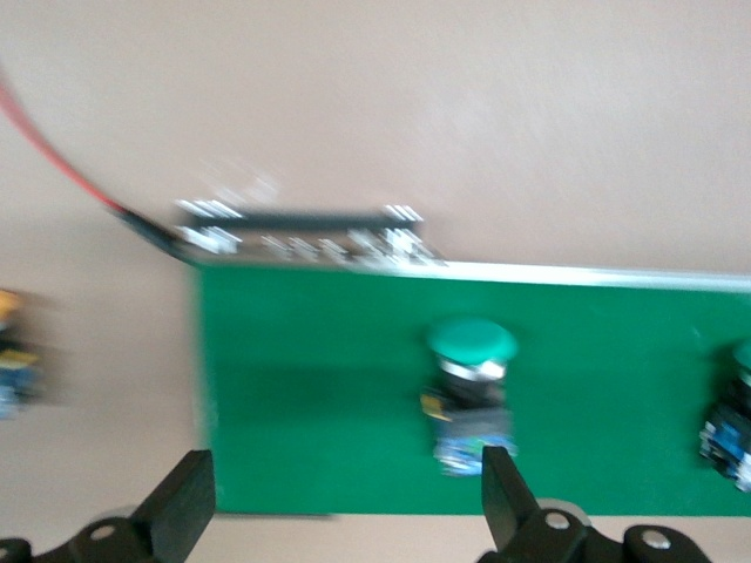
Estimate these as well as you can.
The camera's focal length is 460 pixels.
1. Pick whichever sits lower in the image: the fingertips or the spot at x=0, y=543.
The spot at x=0, y=543
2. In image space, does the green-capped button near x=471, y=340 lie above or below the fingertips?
Above
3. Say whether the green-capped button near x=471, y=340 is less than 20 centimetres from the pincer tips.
Yes
